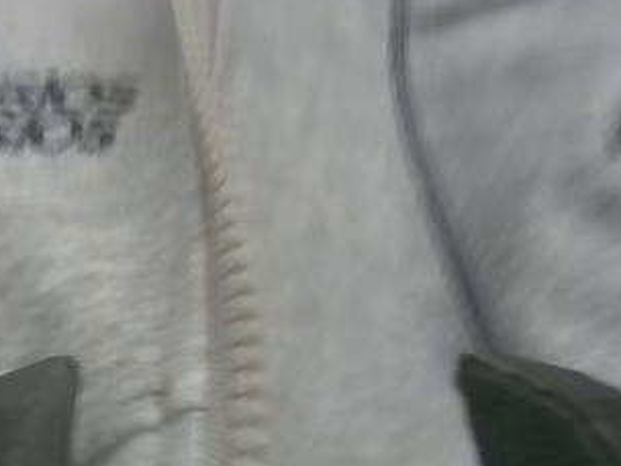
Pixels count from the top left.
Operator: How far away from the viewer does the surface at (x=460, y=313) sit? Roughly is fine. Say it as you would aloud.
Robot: Fifteen centimetres.
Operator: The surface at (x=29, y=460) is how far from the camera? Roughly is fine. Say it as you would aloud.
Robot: Seven centimetres.
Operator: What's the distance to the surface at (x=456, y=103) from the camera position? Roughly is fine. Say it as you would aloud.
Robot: Eighteen centimetres.
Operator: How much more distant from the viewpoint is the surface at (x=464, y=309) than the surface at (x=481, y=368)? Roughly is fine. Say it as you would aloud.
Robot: Five centimetres.
